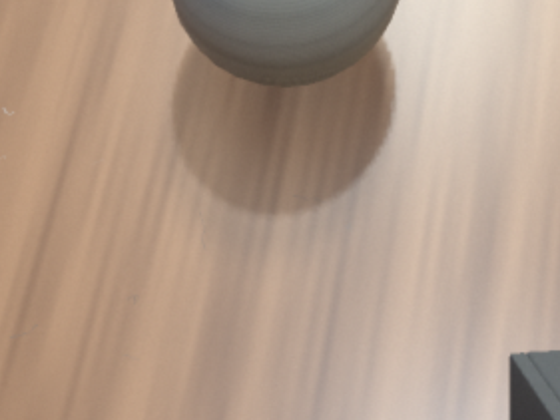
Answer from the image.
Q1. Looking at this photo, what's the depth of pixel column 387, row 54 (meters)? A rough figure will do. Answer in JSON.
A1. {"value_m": 0.22}

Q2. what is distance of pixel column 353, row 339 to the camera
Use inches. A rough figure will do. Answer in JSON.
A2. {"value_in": 8}

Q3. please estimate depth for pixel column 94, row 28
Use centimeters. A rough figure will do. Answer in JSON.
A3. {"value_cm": 23}

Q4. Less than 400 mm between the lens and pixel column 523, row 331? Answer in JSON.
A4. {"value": true}

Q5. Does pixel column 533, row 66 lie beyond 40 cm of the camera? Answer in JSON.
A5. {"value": false}

